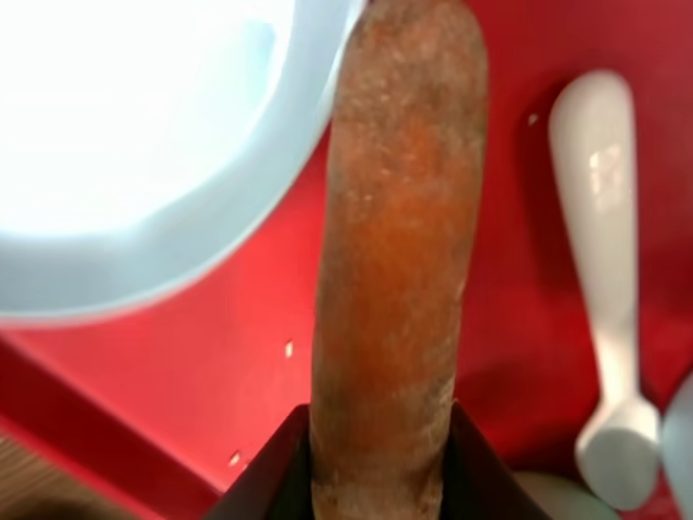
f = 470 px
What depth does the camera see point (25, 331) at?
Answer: ~0.147 m
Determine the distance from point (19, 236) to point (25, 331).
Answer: ~0.037 m
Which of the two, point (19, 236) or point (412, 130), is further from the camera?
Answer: point (19, 236)
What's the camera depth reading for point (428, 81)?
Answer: ~0.064 m
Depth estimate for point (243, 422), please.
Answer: ~0.165 m
